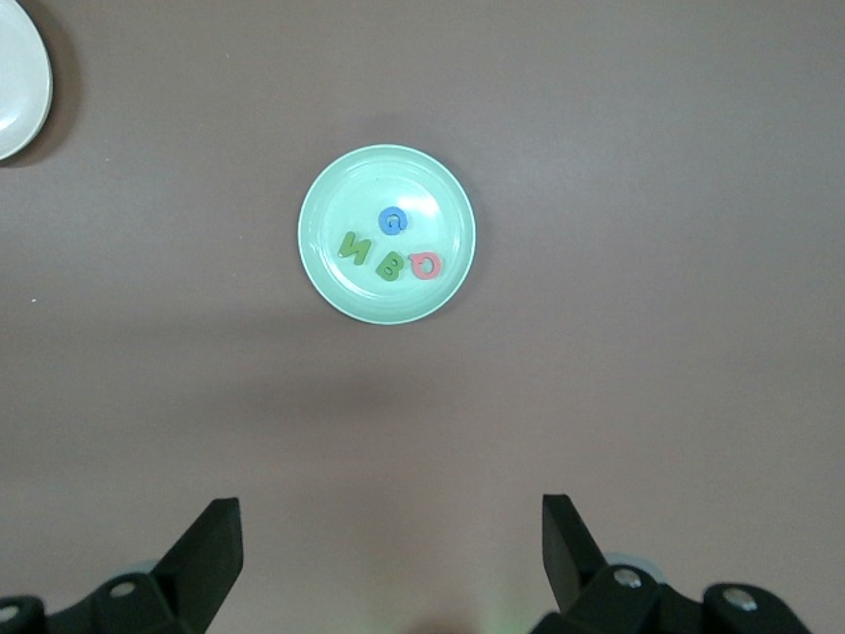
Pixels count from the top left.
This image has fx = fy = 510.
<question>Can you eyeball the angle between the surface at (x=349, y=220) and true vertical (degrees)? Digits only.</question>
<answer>89</answer>
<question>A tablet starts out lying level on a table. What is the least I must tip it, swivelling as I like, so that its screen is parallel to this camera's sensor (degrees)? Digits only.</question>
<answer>9</answer>
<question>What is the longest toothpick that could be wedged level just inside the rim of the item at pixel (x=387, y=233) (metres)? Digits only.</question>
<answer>0.186</answer>
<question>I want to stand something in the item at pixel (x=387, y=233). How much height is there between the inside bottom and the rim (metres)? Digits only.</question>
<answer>0.020</answer>
